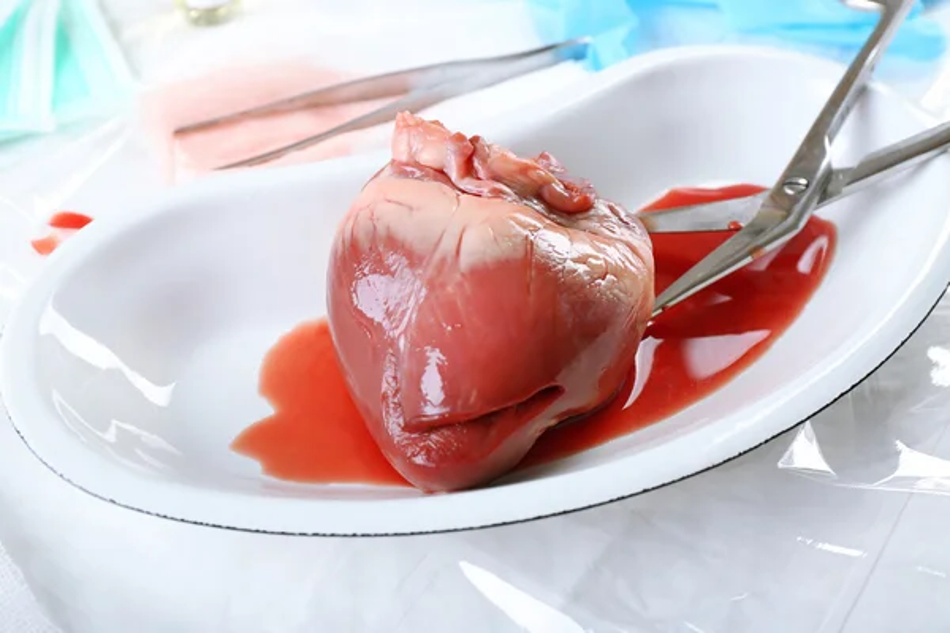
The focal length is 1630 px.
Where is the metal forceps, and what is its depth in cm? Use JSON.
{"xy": [399, 89], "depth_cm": 60.9}
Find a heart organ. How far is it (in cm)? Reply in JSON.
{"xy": [480, 304], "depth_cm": 40.0}
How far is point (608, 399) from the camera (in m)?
0.43
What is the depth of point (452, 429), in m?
0.40
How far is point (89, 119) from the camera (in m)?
0.62
